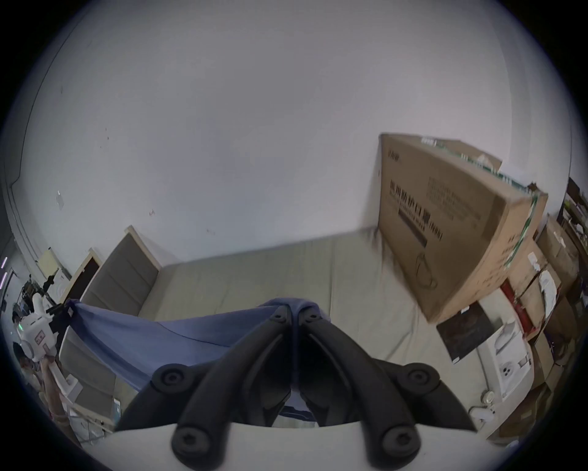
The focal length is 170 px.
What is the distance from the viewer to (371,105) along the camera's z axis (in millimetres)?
541

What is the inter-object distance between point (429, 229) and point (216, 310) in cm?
89.8

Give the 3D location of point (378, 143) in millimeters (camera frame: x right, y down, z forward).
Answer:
(376, -413, 649)

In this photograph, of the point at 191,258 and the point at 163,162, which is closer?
the point at 163,162

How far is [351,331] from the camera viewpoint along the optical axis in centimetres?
52.4

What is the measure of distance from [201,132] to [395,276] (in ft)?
3.376

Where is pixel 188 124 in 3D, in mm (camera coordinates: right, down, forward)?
(-451, -474, 554)

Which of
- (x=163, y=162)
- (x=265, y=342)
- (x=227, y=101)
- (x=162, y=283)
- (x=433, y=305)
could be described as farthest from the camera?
(x=162, y=283)

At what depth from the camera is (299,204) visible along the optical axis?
2.727 feet

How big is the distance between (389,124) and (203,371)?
892 millimetres

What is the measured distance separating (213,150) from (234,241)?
0.504 meters

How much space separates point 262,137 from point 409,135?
669 millimetres

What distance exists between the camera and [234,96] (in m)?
0.511

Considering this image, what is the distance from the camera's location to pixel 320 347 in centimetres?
6.8

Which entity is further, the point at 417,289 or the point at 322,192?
the point at 322,192

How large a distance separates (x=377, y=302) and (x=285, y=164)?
675 millimetres

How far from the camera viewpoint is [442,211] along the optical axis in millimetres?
378

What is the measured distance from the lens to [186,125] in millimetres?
556

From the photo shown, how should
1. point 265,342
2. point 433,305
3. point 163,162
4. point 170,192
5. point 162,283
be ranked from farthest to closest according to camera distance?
point 162,283 → point 170,192 → point 163,162 → point 433,305 → point 265,342

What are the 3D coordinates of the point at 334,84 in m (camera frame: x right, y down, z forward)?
(0.159, -0.588, 0.496)

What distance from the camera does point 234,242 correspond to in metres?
0.952

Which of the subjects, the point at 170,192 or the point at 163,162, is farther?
the point at 170,192

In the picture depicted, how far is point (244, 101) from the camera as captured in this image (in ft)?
1.737
